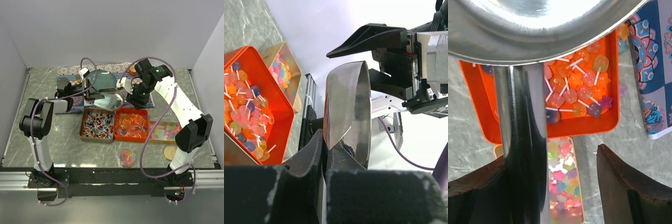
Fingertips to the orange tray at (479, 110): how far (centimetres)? ~18 cm.
